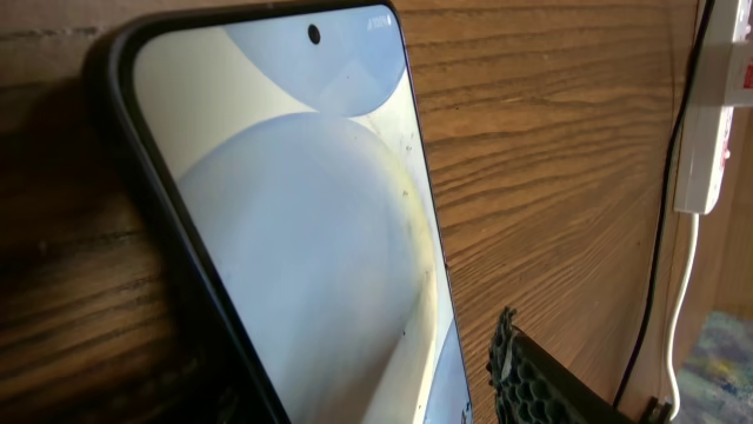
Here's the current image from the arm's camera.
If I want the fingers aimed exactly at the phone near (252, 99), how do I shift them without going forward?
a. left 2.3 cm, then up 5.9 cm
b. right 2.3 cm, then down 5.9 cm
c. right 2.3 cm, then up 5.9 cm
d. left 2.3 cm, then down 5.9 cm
a
